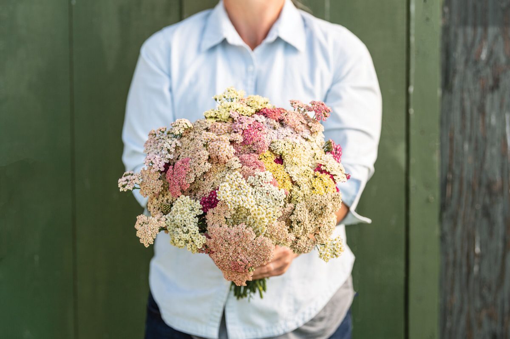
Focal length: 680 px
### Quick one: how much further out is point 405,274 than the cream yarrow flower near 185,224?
560 mm

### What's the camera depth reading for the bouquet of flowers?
922 mm

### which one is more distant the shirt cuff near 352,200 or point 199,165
the shirt cuff near 352,200

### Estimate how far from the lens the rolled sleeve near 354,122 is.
1179 mm

